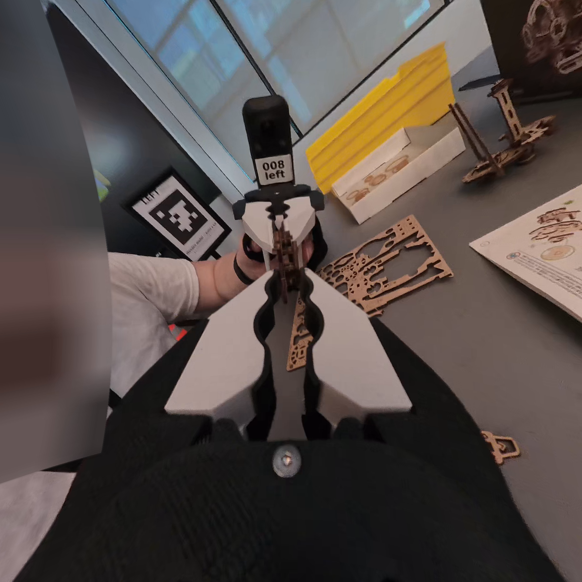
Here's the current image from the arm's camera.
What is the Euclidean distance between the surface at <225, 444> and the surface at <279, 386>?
21.8cm
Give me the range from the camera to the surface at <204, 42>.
221.8cm
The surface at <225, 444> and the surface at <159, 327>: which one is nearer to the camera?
the surface at <225, 444>
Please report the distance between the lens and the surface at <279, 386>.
26.1cm
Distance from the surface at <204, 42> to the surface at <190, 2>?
25.2cm
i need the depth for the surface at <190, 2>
208.4cm
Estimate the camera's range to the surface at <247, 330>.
8.9cm
